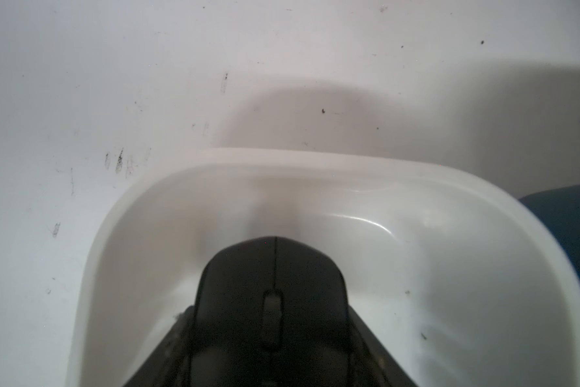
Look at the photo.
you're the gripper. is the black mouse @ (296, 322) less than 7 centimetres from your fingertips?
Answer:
Yes.
